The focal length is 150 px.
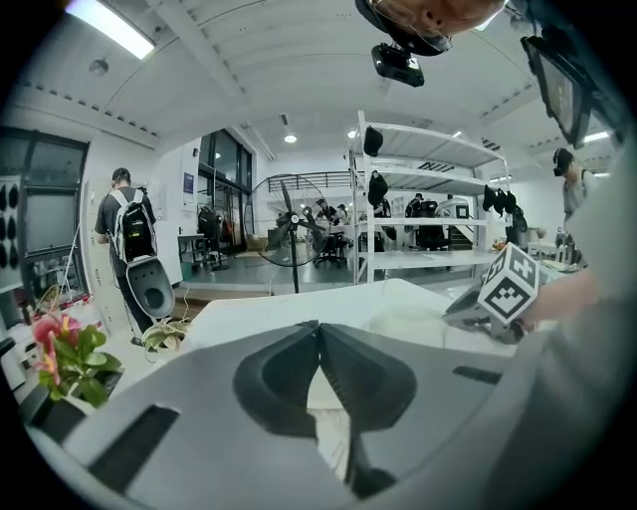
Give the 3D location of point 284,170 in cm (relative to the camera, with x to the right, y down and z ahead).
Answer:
(-163.6, -389.6, 664.6)

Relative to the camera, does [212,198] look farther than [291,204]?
Yes

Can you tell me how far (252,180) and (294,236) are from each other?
20.707 ft

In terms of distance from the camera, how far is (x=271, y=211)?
3.914ft

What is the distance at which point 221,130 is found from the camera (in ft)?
12.30

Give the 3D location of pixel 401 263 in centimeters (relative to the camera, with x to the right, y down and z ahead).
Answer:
(73.5, 10.4, 122.6)

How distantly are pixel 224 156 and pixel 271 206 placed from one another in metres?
4.99

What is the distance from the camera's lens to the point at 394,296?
16.67 inches

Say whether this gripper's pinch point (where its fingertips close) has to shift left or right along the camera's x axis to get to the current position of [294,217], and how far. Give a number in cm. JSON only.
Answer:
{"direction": "left", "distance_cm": 20.1}

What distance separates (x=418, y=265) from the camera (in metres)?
1.19

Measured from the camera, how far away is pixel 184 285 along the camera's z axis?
76.50 inches

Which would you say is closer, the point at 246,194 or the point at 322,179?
the point at 246,194

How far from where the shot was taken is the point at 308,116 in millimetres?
4262

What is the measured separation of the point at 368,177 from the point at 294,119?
17.929 feet

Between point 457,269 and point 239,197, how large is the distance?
678.3 cm

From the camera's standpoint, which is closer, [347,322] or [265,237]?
[347,322]

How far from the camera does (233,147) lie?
4.59 metres

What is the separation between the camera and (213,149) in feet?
11.45

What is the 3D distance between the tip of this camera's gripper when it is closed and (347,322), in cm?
24.1

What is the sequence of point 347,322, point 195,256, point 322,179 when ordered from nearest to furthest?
point 347,322, point 195,256, point 322,179

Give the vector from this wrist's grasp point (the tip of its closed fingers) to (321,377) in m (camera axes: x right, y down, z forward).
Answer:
(-0.003, 0.125, 0.068)

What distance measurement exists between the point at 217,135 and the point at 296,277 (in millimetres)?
5504

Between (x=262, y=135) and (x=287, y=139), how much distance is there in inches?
41.61

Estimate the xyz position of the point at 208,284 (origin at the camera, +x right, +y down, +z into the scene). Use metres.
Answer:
(-1.653, 0.494, 1.953)

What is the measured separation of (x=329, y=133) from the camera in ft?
17.95

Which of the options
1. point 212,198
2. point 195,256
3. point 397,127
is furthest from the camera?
point 212,198

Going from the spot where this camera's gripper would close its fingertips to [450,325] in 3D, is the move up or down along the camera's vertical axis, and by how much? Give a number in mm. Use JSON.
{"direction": "down", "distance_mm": 103}
